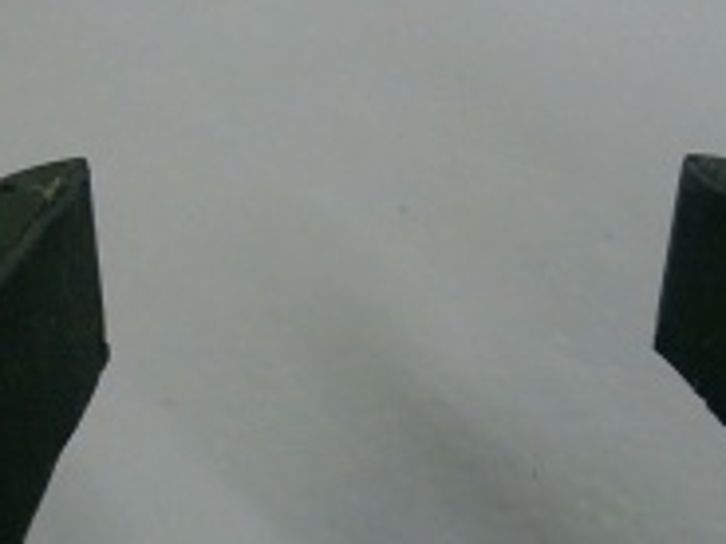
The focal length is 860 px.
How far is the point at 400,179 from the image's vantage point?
0.180 meters

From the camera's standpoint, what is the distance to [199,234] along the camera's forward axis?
0.173 m

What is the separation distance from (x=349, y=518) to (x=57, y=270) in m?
0.073

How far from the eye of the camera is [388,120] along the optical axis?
188mm

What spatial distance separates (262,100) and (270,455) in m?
0.084

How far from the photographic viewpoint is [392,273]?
0.550ft

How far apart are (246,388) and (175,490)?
0.022 m

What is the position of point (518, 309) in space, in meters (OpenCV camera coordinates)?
(0.029, 0.007, 0.163)

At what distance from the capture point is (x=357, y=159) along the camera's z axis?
182mm

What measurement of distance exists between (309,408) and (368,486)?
0.058 ft

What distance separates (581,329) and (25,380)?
0.353 feet

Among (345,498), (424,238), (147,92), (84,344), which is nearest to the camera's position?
(84,344)

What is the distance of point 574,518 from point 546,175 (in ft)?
0.234

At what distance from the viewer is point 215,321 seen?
0.532 feet

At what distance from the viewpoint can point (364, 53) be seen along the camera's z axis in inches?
7.83

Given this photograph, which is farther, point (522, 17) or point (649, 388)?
point (522, 17)

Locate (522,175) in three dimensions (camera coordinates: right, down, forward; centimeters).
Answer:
(3.3, -2.0, 18.0)

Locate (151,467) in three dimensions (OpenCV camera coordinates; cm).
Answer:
(-3.6, 3.3, 14.7)

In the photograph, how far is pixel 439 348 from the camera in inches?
6.25

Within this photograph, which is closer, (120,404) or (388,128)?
(120,404)

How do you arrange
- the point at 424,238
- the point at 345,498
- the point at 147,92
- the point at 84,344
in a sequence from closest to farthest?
the point at 84,344
the point at 345,498
the point at 424,238
the point at 147,92

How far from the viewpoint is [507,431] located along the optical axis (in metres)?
0.149

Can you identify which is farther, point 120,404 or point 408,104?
point 408,104
